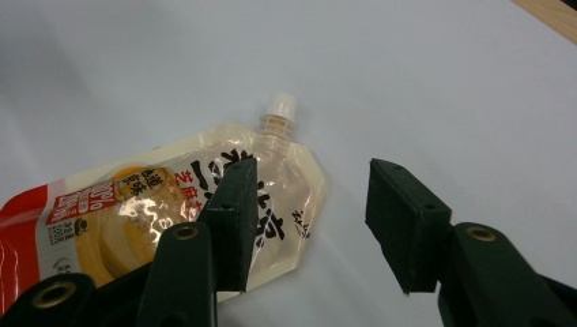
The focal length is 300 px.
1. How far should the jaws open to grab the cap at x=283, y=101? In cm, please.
1.5 cm.
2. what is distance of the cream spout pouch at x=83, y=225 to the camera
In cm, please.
13.5 cm.
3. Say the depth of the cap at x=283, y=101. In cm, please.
17.5 cm.
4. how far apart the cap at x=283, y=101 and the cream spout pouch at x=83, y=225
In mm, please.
119 mm.
